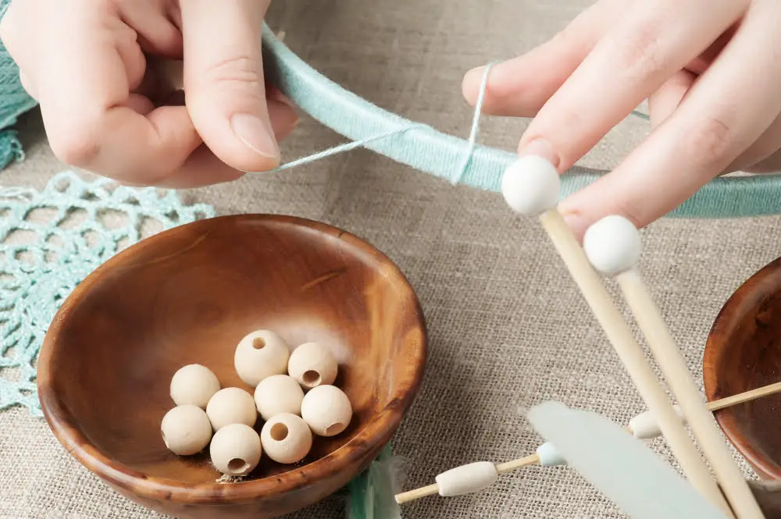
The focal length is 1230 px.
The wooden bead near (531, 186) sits 10 in from the camera.
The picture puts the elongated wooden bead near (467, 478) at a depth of 14 in.
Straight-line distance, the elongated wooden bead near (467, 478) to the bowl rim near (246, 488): 3 in.
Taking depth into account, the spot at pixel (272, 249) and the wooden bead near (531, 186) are 9 in apart.
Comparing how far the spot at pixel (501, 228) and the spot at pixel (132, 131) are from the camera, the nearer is the spot at pixel (132, 131).
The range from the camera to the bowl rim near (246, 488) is 15 in.
